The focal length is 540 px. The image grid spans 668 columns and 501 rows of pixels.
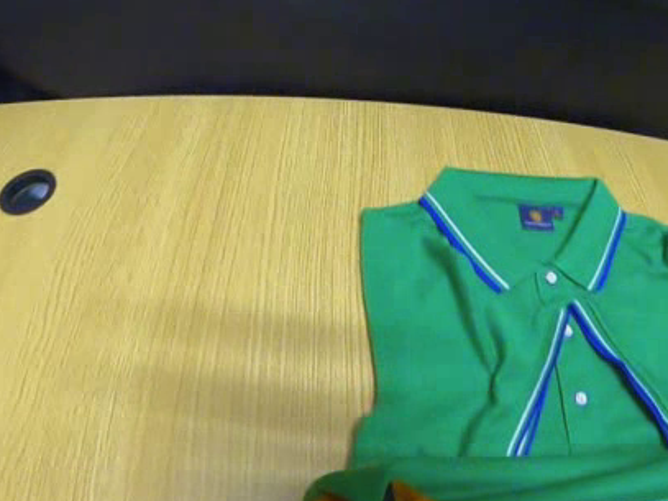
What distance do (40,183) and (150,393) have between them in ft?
0.818

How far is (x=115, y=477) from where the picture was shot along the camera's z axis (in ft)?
0.817

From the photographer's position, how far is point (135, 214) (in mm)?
388

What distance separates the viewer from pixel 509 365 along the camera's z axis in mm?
306

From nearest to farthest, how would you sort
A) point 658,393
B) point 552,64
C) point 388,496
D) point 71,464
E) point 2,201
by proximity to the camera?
point 388,496
point 71,464
point 658,393
point 2,201
point 552,64

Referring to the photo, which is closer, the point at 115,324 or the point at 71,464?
the point at 71,464

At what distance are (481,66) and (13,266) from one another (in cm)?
44.1

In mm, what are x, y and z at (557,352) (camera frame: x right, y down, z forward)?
(145, 74, 315)

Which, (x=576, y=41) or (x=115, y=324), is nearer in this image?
(x=115, y=324)

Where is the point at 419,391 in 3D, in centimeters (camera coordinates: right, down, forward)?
(4.9, 9.3, 29.1)

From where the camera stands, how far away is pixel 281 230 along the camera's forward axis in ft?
1.257

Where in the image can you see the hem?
(647, 485)

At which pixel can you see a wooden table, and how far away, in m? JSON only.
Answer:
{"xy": [73, 372], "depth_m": 0.294}

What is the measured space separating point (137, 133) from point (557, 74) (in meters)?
0.398

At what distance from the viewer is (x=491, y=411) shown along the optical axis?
27.8 cm

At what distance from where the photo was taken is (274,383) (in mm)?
297

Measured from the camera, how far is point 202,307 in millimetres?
334

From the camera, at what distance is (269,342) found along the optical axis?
1.042ft

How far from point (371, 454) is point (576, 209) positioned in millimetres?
287
